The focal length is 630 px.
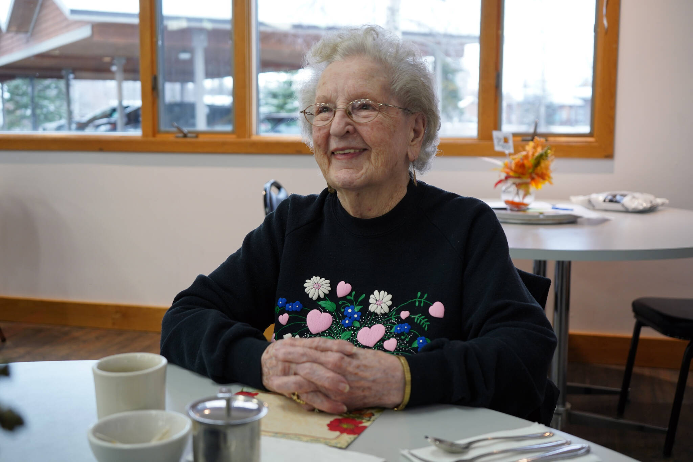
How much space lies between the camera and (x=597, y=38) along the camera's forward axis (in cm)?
331

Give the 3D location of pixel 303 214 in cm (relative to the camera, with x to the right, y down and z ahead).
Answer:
(-9, -4, 137)

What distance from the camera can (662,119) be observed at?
127 inches

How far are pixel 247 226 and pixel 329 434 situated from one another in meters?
3.06

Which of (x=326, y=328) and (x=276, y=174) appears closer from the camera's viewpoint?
(x=326, y=328)

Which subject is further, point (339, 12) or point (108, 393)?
point (339, 12)

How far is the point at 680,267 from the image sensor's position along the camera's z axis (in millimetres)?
3252

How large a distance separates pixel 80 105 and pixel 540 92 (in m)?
2.90

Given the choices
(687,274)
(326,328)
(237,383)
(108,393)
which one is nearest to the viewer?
(108,393)

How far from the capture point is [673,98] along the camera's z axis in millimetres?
3197

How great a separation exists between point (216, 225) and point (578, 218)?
7.17 feet

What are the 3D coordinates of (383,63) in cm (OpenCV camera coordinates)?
(8, -36, 135)

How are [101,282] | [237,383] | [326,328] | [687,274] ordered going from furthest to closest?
[101,282] > [687,274] > [326,328] > [237,383]

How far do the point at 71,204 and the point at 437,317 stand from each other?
3488 millimetres

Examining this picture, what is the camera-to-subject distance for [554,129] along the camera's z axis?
3475 mm

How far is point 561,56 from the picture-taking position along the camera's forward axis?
3406 millimetres

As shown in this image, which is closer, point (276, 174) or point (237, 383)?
point (237, 383)

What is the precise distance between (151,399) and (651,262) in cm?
315

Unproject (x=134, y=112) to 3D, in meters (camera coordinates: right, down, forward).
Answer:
(-1.36, -0.76, 4.05)

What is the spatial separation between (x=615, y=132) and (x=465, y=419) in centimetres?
280

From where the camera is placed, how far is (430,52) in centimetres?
359

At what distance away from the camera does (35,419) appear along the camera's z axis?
0.78m

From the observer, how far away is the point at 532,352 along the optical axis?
1026mm
